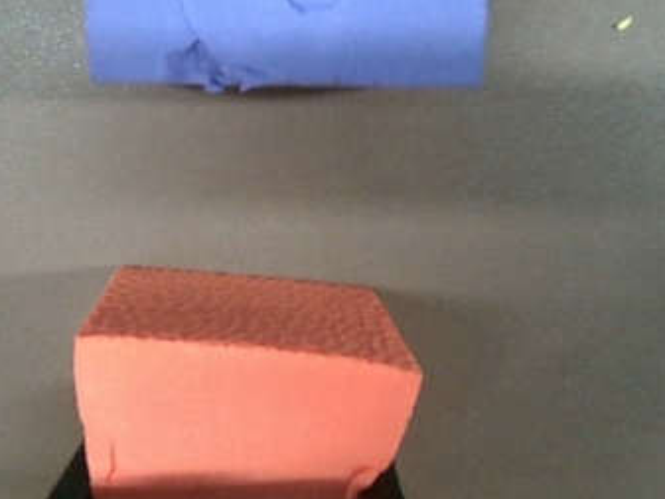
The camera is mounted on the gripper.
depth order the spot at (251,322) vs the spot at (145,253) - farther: the spot at (145,253)
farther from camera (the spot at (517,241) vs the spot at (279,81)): the spot at (517,241)
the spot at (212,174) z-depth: 6.9 inches
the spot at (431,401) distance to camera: 7.6 inches
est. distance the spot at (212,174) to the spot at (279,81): 2.5 inches
